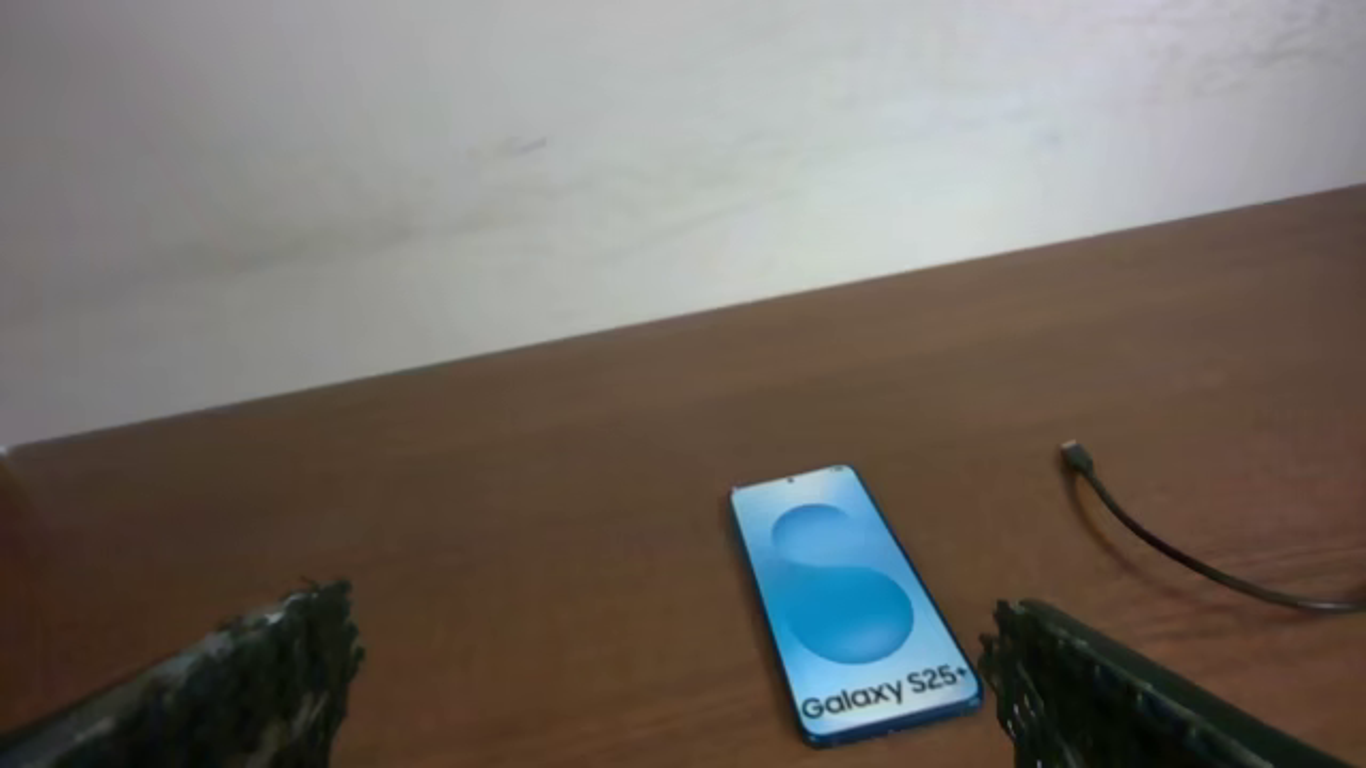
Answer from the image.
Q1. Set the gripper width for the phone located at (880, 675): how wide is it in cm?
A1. 7.3 centimeters

